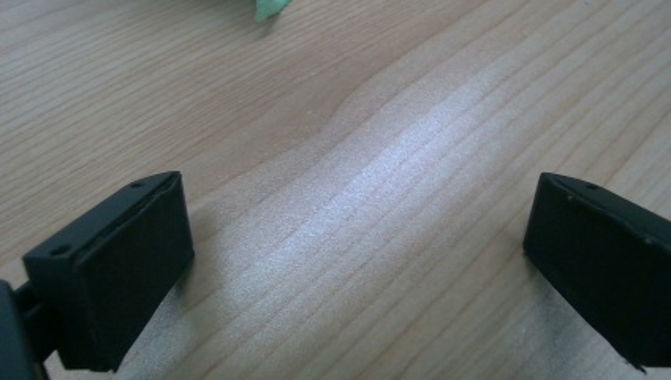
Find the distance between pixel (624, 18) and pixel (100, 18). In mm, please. ~201 millimeters
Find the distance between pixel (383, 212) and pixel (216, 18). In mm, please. ~98 millimeters
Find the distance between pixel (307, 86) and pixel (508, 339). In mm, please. ~96 millimeters
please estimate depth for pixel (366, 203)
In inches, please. ~4.0 inches
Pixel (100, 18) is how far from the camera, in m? ~0.129 meters
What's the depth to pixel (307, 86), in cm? ~11.8 centimeters
